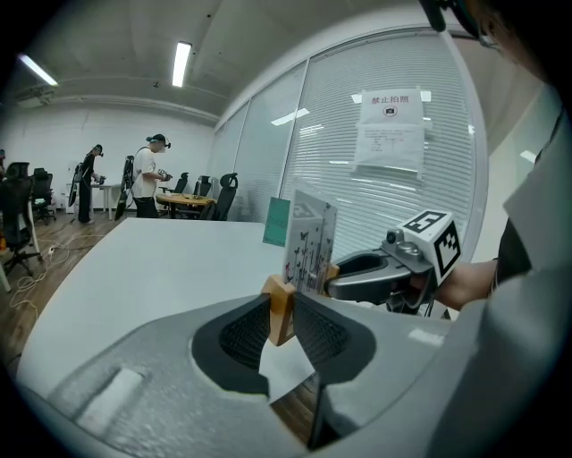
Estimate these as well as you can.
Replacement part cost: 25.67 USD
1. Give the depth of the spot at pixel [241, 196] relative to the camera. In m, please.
1.63m
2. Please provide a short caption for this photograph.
Two grippers handling a printed card
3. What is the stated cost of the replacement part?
25.67 USD
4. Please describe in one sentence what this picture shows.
A fisheye view from a gripper shows its dark jaws near a wooden piece and an upright card with a plant-like print above a white table, with another gripper bearing black-and-white markers alongside and people in an office-like room behind.
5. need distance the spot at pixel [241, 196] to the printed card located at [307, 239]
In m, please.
1.66m
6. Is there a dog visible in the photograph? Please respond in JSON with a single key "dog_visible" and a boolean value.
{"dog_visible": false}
